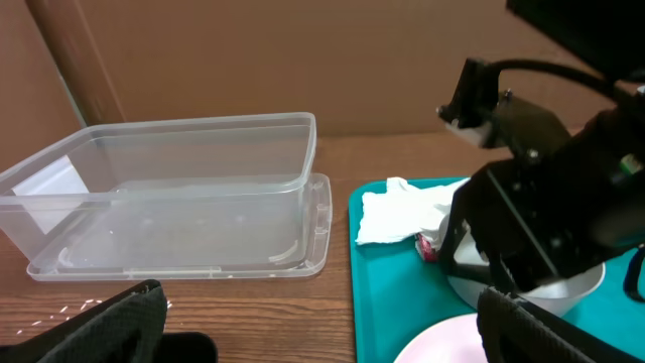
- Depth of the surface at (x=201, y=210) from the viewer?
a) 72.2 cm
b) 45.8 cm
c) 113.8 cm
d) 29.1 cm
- d
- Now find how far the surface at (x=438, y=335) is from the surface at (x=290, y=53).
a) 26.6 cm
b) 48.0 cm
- b
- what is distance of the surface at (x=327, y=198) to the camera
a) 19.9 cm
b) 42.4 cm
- b
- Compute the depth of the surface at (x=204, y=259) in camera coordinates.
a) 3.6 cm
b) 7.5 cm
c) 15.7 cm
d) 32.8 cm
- d
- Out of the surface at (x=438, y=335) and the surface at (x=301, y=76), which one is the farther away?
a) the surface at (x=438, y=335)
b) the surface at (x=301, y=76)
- b
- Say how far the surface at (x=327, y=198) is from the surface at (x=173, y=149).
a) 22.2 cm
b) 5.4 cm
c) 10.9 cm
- a
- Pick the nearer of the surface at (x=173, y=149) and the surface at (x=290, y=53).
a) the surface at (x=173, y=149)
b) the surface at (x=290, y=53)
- a
